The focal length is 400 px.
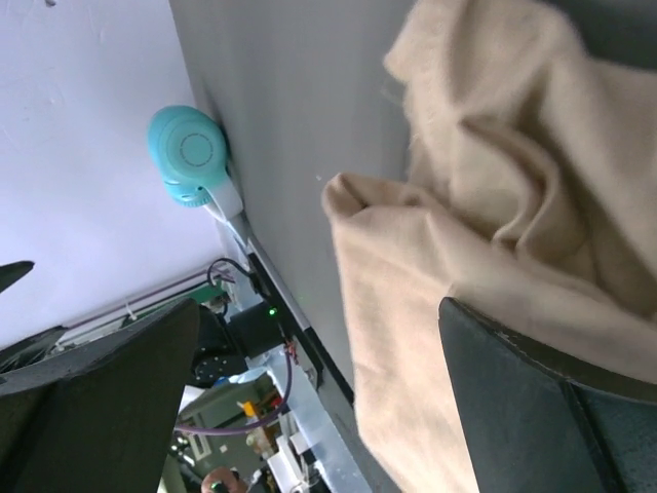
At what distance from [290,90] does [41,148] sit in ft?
1.53

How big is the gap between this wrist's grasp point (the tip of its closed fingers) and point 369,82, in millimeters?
95

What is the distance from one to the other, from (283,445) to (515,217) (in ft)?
3.77

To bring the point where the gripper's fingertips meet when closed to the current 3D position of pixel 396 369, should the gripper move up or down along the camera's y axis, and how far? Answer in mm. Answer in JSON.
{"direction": "down", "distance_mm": 39}

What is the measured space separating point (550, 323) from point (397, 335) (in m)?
0.09

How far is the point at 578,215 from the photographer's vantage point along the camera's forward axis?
3.63 inches

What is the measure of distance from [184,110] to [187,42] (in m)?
0.08

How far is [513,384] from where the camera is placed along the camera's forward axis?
0.09 m

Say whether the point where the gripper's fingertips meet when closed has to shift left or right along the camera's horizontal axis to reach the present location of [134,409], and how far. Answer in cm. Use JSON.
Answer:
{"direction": "left", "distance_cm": 4.4}

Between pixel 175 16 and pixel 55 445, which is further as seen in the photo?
pixel 175 16

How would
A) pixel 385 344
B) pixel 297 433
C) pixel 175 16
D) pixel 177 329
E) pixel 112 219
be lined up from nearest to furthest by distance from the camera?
pixel 177 329 < pixel 385 344 < pixel 175 16 < pixel 112 219 < pixel 297 433

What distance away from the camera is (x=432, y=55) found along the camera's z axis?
0.319ft

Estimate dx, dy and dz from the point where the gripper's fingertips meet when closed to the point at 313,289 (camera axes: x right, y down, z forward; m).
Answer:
(-0.010, 0.016, 0.226)

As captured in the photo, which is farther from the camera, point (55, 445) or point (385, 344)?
point (385, 344)

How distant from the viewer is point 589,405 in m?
0.07

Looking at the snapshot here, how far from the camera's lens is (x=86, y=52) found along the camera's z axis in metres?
0.48

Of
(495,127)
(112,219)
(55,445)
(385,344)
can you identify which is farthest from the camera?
(112,219)

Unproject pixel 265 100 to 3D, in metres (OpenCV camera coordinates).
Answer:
(-0.045, -0.107, 0.287)

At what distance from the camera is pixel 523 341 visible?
9.9 cm

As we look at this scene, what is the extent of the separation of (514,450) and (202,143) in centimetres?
39.8

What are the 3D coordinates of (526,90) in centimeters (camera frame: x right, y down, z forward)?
(4.3, -3.5, 8.7)

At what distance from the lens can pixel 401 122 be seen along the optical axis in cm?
16.0

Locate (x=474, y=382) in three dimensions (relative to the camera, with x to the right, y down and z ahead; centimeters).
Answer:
(4.2, 3.8, 11.4)

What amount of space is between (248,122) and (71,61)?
0.30m

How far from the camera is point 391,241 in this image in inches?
5.64

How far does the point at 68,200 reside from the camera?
1.989 feet

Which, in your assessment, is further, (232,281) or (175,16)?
(232,281)
